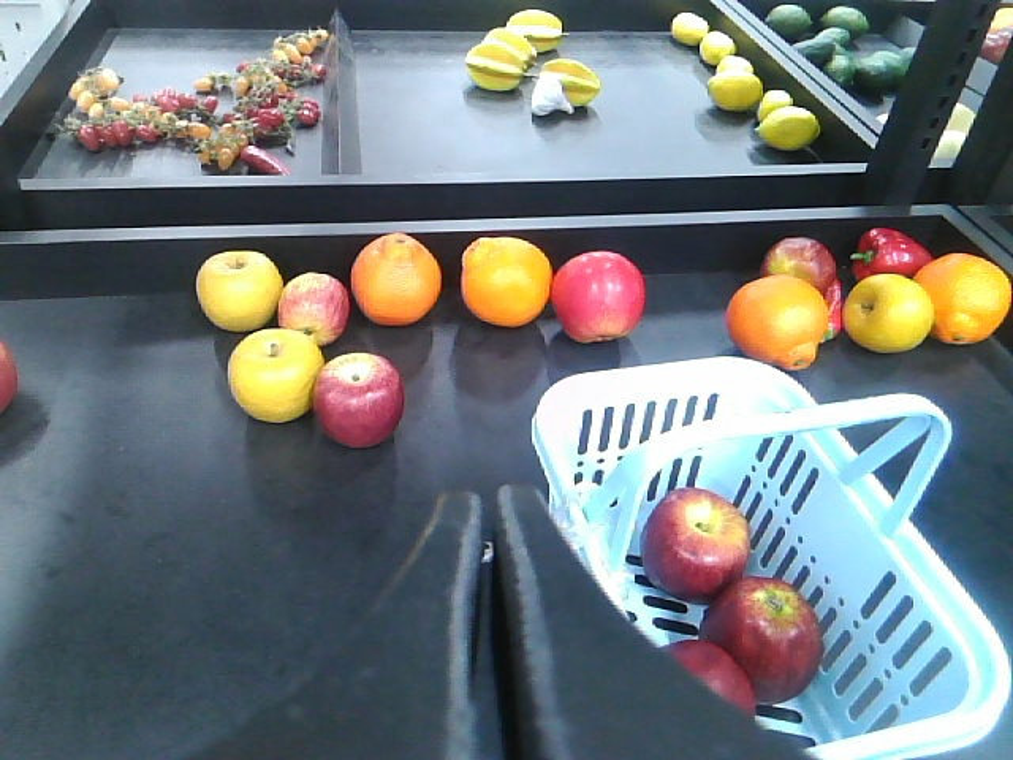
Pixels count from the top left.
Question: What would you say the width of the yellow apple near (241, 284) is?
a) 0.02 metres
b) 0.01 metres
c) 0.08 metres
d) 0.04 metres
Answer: c)

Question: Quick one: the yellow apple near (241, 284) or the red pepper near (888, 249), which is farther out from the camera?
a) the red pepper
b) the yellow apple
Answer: a)

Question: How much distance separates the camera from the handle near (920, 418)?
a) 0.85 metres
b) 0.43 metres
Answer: b)

